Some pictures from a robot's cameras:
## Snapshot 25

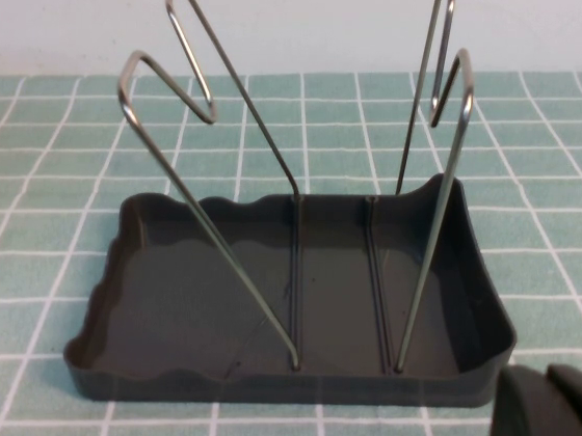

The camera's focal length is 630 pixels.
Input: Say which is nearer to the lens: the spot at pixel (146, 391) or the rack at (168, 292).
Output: The spot at pixel (146, 391)
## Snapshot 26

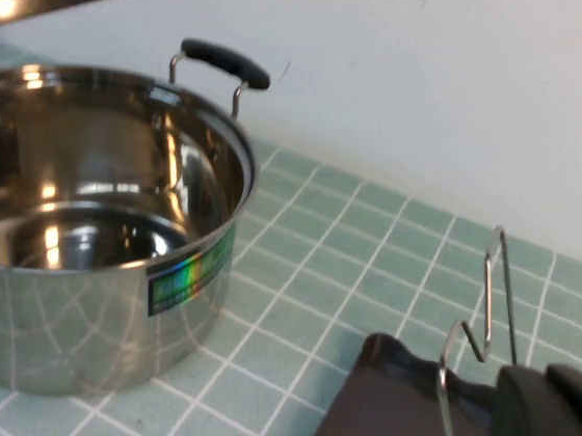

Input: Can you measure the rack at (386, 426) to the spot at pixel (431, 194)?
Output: 297 mm
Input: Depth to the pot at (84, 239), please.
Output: 506 mm
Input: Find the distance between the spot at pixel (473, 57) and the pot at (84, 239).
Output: 365 mm
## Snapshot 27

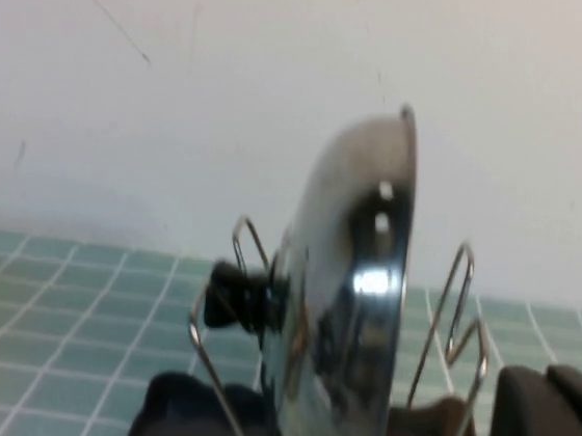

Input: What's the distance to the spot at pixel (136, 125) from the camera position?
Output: 591 mm
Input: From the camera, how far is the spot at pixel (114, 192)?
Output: 624 mm
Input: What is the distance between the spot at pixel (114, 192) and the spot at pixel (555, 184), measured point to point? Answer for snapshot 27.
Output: 415 mm
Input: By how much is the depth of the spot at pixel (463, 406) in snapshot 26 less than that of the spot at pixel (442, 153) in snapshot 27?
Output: 122 mm
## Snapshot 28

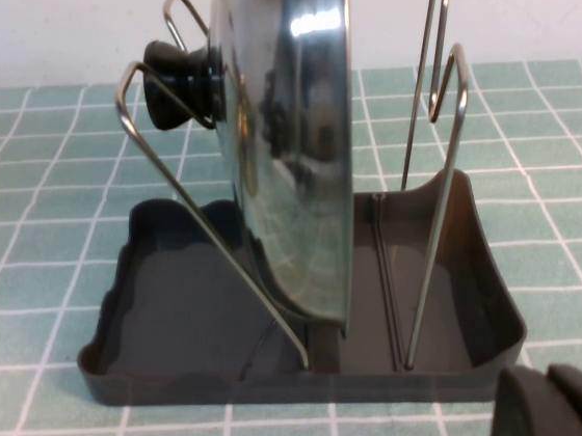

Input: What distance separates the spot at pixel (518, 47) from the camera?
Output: 585 mm
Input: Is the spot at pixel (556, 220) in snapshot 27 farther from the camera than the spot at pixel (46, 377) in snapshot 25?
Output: Yes
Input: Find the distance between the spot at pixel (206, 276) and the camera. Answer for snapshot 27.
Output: 611 mm
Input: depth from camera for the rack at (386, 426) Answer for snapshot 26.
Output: 426 mm
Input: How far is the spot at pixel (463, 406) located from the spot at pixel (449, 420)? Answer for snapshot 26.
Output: 20 mm
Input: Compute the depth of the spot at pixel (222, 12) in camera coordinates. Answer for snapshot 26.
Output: 651 mm
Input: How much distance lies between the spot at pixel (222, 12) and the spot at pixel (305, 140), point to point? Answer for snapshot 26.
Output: 154 mm
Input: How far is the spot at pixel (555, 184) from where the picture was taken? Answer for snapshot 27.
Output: 577 mm
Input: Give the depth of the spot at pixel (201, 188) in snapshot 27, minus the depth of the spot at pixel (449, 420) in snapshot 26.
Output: 178 mm
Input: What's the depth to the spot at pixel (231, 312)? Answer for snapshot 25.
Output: 350 mm
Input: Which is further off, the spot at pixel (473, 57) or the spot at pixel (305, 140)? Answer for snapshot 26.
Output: The spot at pixel (305, 140)
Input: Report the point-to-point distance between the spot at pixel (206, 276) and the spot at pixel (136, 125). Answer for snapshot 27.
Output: 157 mm
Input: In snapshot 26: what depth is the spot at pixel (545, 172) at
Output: 591 mm
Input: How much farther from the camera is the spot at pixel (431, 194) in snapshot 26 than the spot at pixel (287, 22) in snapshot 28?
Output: 481 mm
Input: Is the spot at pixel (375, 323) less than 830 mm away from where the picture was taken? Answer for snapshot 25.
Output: Yes
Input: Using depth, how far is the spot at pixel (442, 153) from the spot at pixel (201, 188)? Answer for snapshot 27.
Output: 229 mm
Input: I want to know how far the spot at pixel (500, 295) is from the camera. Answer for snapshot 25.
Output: 365 mm
